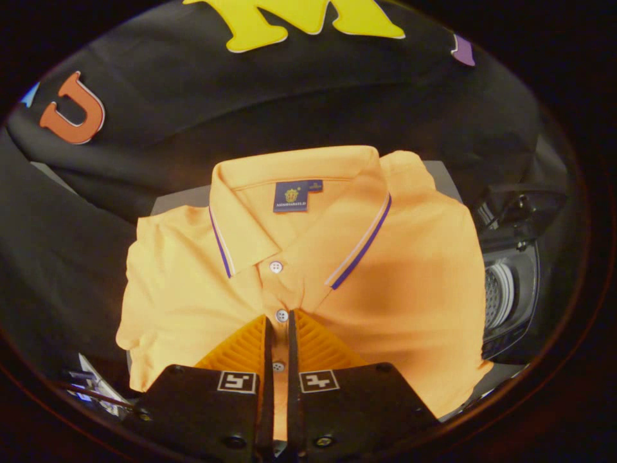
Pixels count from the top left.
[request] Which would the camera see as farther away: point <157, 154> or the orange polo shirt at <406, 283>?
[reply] point <157, 154>
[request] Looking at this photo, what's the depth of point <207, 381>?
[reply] roughly 2.1 in
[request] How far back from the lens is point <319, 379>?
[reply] roughly 2.5 in
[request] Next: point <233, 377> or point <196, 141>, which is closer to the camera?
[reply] point <233, 377>
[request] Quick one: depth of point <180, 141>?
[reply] roughly 18.1 in
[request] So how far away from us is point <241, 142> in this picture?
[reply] roughly 20.5 in
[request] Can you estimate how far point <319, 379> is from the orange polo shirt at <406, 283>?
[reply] roughly 4.7 in
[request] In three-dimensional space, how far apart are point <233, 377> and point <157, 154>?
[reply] roughly 27.2 in
